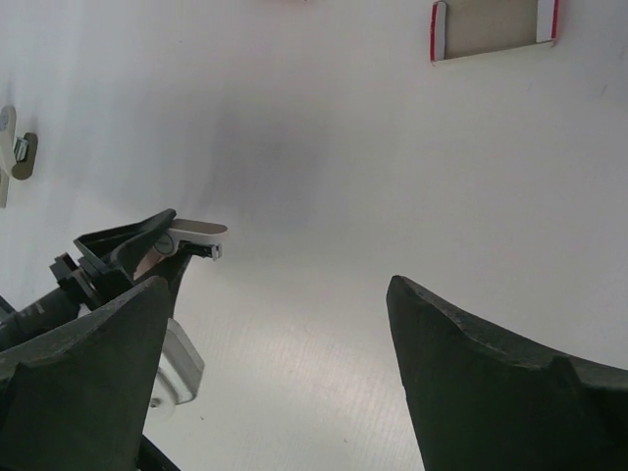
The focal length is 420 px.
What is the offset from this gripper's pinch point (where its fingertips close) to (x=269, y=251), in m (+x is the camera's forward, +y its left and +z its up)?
(0.204, 0.025, 0.004)

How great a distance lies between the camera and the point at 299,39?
333mm

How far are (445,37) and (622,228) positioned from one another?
5.94 inches

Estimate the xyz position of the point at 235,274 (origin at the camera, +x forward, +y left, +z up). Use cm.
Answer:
(37.2, 7.0, -3.4)

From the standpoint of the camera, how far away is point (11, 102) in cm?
59.5

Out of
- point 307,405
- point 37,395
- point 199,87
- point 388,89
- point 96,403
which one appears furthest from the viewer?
point 199,87

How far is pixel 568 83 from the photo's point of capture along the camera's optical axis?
244 millimetres

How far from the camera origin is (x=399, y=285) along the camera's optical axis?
0.138 metres

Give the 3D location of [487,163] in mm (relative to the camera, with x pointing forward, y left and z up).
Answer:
(266, -105, 44)

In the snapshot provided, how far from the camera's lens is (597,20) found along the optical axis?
0.777ft

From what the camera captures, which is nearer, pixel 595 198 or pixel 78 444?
pixel 78 444

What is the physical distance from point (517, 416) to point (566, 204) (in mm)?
210

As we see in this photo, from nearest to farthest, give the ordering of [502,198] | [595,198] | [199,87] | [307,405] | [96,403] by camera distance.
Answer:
[96,403] < [595,198] < [502,198] < [307,405] < [199,87]

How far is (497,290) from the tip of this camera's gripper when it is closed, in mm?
171

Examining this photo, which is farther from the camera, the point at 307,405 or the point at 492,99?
the point at 307,405

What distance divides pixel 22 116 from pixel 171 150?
0.336 m

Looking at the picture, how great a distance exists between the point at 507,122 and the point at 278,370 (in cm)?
24.8

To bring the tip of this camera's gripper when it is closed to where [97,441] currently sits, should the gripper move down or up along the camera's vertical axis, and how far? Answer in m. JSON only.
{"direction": "down", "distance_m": 0.027}

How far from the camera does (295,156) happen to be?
338 millimetres

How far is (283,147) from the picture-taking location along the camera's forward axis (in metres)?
0.343

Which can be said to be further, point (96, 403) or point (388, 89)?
point (388, 89)

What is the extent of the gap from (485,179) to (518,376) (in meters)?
0.216

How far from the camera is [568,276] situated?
0.806ft

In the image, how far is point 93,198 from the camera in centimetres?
48.6

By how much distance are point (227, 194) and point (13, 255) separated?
44.3 centimetres

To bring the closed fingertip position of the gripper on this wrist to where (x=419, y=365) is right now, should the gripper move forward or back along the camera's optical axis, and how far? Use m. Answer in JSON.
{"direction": "back", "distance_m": 0.030}

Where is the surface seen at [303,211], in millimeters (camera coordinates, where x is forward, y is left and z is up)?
(334, 9, 19)
